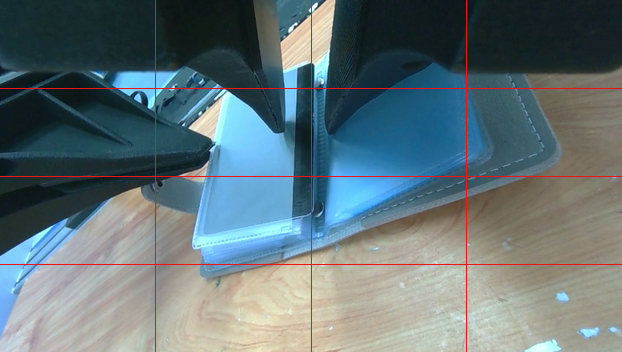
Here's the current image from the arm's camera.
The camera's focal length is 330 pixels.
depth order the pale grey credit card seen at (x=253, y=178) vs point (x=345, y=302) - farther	the pale grey credit card seen at (x=253, y=178)
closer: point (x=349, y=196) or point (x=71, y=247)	point (x=349, y=196)
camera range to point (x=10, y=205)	13.7 cm
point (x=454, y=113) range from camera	10.1 cm
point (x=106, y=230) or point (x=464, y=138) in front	point (x=464, y=138)
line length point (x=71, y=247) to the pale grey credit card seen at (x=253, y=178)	35.2 cm
